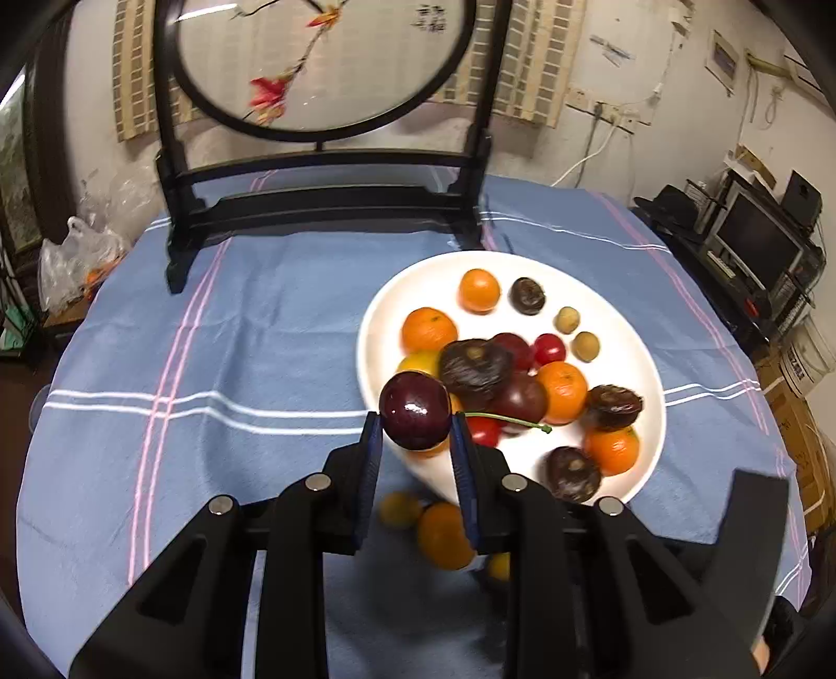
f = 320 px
Which one is deeper in the image, the dark cherry at (413, 406) or the blue cloth at (262, 383)?
Answer: Looking at the blue cloth at (262, 383) and the dark cherry at (413, 406), the one further back is the blue cloth.
is the dark cherry at (413, 406) thinner than 5.9 cm across
Return a boolean.
Answer: True
distance camera the orange tomato at (564, 383)
I need it in cm. Round it.
Answer: The camera sees the orange tomato at (564, 383) at a depth of 20 cm.
